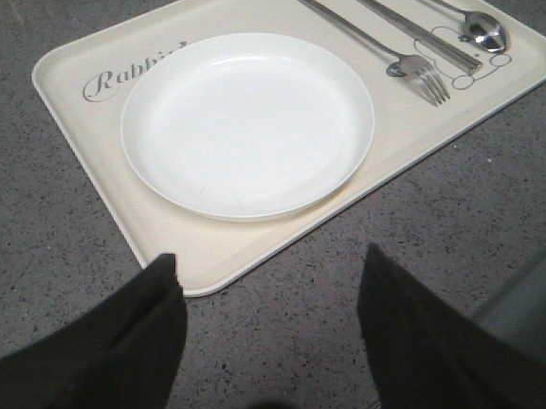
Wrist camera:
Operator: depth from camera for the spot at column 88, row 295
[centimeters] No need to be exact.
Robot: 28 cm
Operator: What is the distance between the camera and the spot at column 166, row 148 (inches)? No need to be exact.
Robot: 13 in
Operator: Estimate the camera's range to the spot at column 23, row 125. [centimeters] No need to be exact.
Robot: 36 cm
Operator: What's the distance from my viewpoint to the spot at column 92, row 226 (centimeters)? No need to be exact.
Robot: 31 cm
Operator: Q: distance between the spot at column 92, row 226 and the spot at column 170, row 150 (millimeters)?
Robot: 76 mm
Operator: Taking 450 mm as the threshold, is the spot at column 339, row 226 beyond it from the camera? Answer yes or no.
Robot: no
